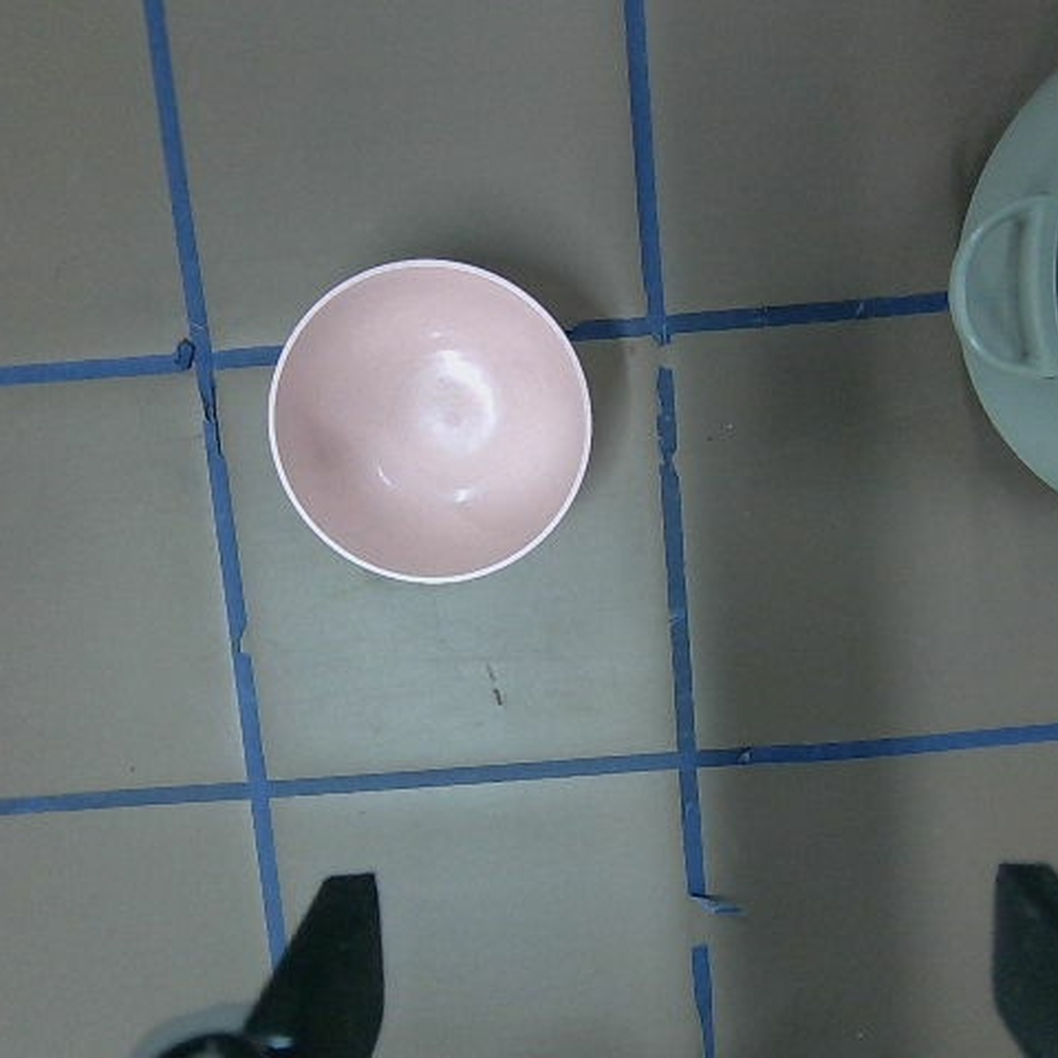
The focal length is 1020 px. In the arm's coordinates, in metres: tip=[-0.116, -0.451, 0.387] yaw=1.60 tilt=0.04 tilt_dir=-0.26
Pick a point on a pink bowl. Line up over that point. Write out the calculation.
Pink bowl: at (430, 402)
Going straight down, the gripper lands at: (633, 534)
Gap right in the image ≈ -0.105 m
Gap up in the image ≈ 0.071 m
Image right, in the arm's axes = (cos(yaw), sin(yaw)) = (cos(1.60), sin(1.60)) = (-0.029, 1.000)
Image up, in the arm's axes = (-sin(yaw), cos(yaw)) = (-1.000, -0.029)
Move = gap right × image right + gap up × image up = -0.105 × (-0.029, 1.000) + 0.071 × (-1.000, -0.029) = (-0.068, -0.107) m
Target = tip + move = (-0.116, -0.451) + (-0.068, -0.107) = (-0.184, -0.558) m
Length of the move = √((-0.068)² + (-0.107)²) = 0.127 m
Already lined up (within 0.02 m)? 0.127 ≥ 0.02, so no
